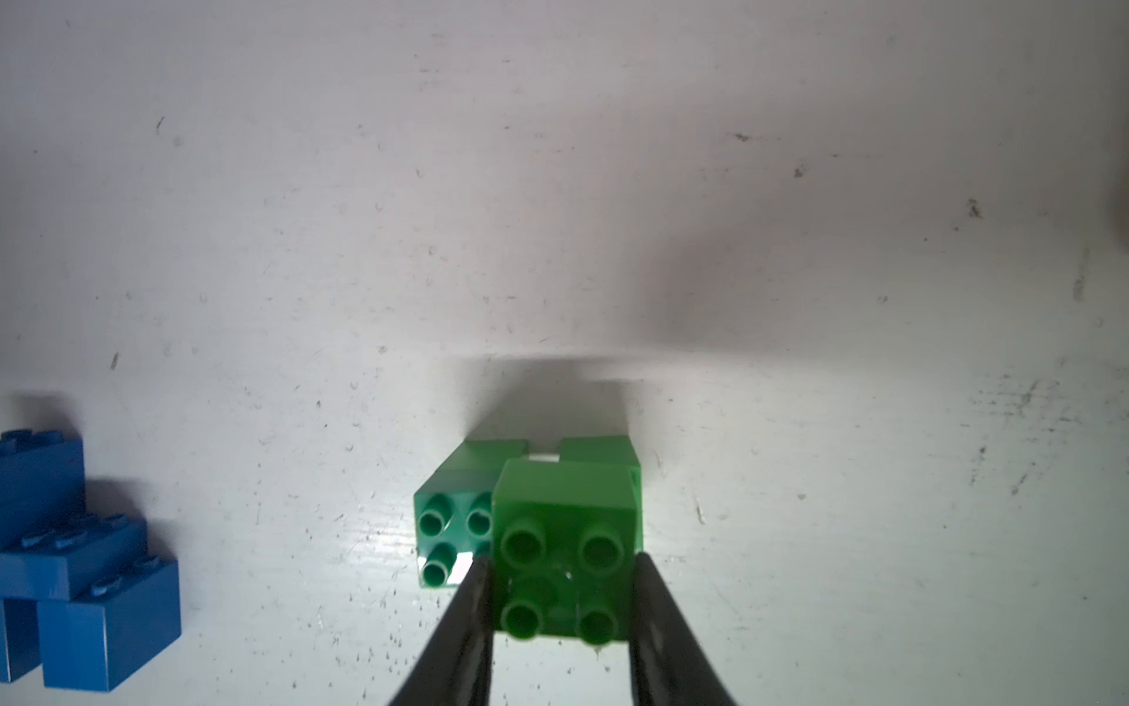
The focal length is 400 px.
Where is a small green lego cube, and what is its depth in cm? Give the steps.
Pixel: (566, 510)
Edge pixels: (495, 549), (634, 555)
Span in pixels = √((634 - 495)² + (555 - 549)²) = 139 px
Physical span ≈ 2.9 cm
Distance from the camera = focal length × physical span / span in pixels = 400 × 2.9 / 139 = 8.3 cm
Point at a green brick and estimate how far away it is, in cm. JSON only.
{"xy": [593, 449], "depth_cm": 17.4}
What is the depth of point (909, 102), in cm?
17.2
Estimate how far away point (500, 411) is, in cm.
18.8
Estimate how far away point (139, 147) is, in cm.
18.7
